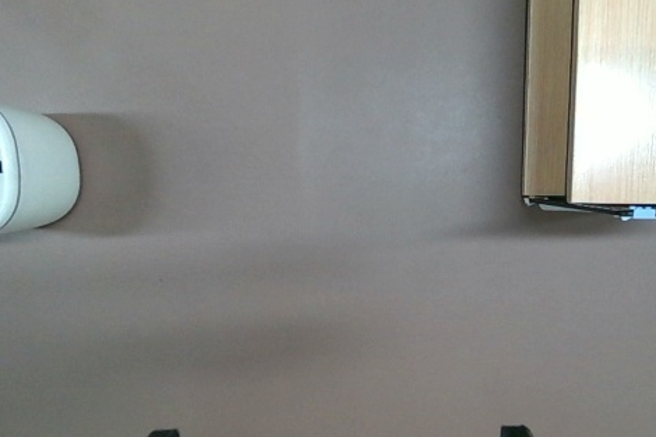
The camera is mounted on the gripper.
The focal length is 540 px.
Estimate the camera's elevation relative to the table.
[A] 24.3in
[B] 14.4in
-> [A]
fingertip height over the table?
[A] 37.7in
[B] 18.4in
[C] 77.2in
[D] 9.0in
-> [B]
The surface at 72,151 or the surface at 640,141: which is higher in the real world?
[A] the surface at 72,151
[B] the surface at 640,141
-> [B]
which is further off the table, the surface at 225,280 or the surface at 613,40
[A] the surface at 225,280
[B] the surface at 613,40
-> [B]
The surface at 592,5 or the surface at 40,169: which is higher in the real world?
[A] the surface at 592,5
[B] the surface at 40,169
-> [A]
